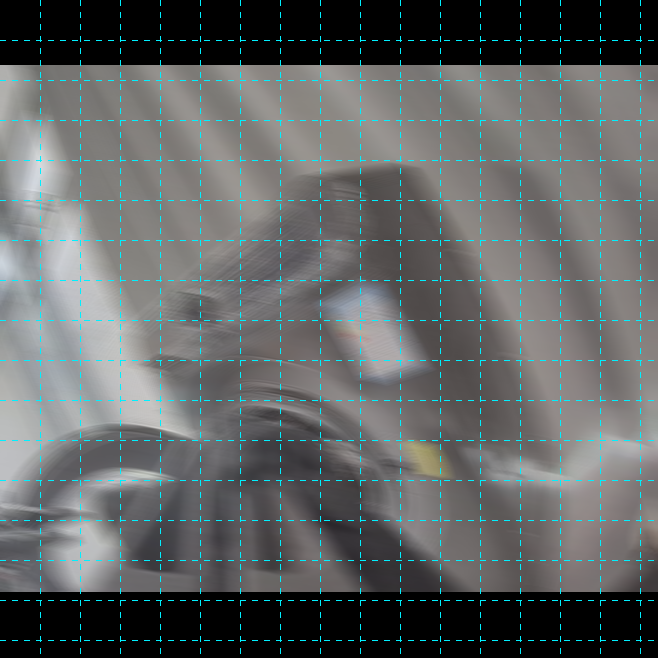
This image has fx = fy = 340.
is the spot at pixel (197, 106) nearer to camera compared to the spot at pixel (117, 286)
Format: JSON {"result": true}
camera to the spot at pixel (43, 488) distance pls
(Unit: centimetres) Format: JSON {"result_cm": 46.6}
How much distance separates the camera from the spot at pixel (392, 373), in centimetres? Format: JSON {"result_cm": 41.2}
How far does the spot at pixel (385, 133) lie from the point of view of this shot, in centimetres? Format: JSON {"result_cm": 66.9}
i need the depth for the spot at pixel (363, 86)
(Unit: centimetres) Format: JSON {"result_cm": 63.9}
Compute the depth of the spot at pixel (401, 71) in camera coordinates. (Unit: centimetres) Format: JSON {"result_cm": 64.2}
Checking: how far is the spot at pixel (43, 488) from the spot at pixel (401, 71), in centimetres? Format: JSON {"result_cm": 111.5}
